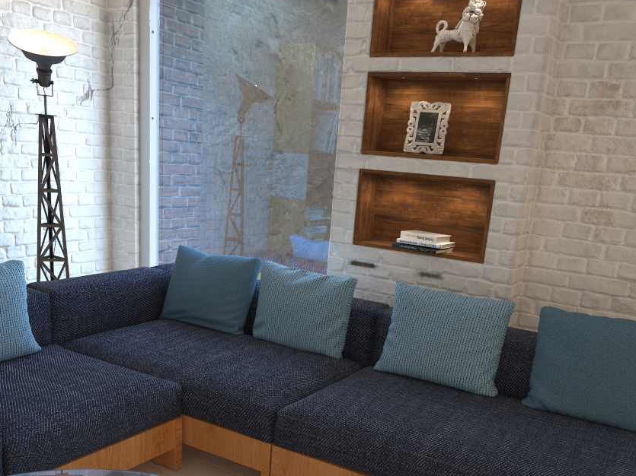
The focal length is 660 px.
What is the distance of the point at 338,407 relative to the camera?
2.41m

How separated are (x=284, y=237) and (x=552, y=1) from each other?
1831mm

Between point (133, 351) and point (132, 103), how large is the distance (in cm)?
200

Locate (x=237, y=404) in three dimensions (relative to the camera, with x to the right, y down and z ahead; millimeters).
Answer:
(-313, 642, 2504)

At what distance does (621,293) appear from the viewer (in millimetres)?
2923

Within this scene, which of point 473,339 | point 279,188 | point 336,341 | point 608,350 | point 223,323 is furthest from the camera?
point 279,188

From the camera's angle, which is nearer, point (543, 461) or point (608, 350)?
point (543, 461)

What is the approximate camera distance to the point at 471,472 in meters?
2.03

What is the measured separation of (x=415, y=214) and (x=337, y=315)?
72 cm

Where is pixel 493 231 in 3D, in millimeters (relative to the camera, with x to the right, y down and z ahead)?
(789, -25, 3036)

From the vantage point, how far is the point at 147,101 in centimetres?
436

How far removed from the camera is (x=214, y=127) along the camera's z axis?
4.17 metres

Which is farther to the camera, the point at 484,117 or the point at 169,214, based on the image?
the point at 169,214

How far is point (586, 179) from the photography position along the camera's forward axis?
2.99 meters

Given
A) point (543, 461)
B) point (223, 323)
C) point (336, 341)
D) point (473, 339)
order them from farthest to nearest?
point (223, 323), point (336, 341), point (473, 339), point (543, 461)

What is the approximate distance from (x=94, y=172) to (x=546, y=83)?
111 inches

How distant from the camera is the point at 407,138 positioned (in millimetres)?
3296

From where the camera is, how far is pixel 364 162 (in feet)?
11.0

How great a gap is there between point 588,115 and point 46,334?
258 centimetres

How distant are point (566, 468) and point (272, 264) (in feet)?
5.73

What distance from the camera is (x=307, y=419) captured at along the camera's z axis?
2362 millimetres

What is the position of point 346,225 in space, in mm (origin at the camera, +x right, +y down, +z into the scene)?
(147, -58, 3426)
